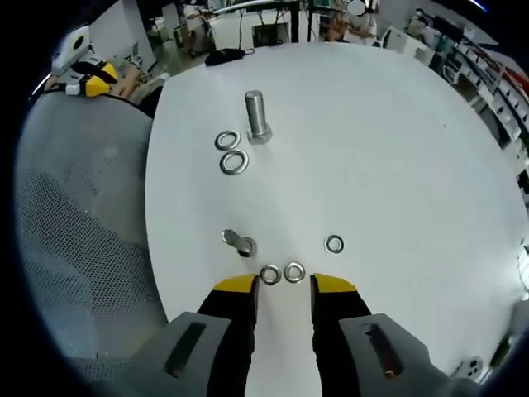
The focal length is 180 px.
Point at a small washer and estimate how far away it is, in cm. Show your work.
Location: (293, 265)
Opposite edges: (287, 280), (302, 265)
Apparent size = sqrt((302 - 287)**2 + (280 - 265)**2) = 21 px
Actual size ~ 1.9 cm
Depth = focal length * actual size / apparent size = 180 * 1.9 / 21 = 16.3 cm
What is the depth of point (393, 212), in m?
0.17
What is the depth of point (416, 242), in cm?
15.2
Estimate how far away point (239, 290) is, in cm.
8.4
